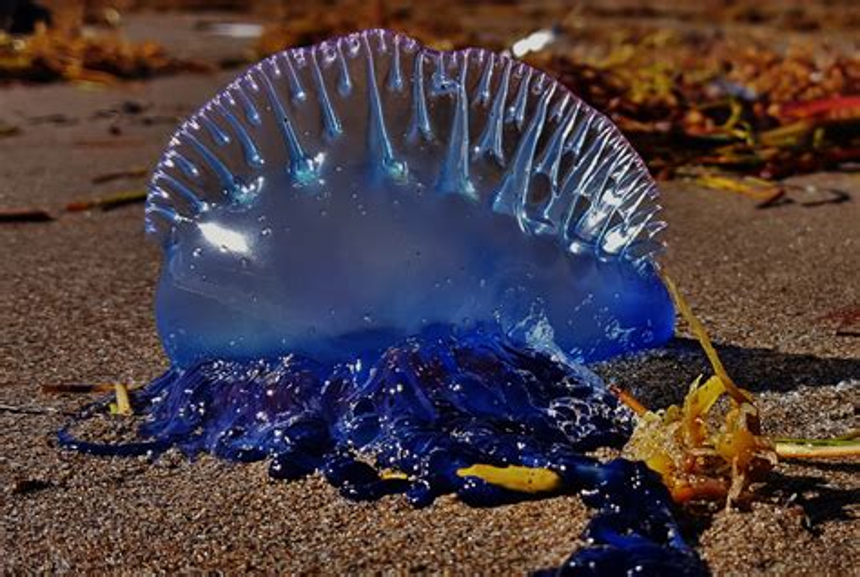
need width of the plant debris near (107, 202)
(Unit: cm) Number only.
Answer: 0.5
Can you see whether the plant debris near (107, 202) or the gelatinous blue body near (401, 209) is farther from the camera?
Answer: plant debris
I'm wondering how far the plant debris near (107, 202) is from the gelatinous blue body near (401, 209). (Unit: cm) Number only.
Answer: 30.2
